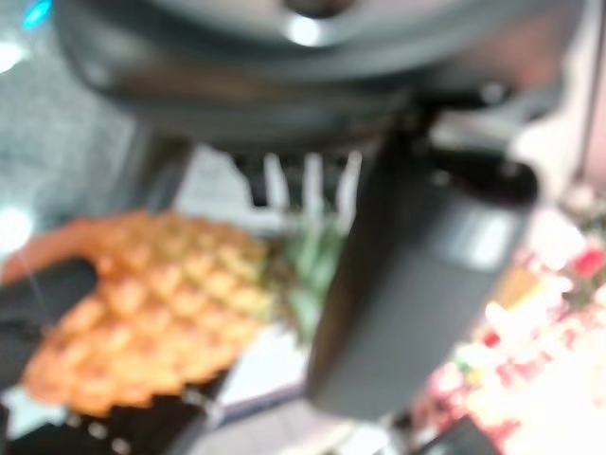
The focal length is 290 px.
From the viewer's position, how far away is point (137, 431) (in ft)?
0.494

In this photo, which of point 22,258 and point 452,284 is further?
point 22,258

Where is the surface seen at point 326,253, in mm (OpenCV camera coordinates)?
(5, 8, 155)

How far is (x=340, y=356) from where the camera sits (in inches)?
2.28

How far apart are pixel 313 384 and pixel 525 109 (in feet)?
0.231

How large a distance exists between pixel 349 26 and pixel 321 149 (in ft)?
0.112

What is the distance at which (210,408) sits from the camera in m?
0.155

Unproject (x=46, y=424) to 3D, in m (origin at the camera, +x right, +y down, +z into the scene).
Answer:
(-0.154, 0.106, 0.160)

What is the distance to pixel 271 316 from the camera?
0.153 meters

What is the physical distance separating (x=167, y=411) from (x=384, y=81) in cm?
18.0

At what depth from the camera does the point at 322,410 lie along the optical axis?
7.2cm

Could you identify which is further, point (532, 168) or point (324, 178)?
point (324, 178)

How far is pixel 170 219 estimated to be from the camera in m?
0.135

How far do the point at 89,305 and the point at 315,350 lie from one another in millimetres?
99

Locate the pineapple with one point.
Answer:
(152, 303)

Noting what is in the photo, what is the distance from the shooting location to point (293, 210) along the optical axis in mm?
156

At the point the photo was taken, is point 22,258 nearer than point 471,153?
No

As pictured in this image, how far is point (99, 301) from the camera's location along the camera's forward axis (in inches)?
4.51
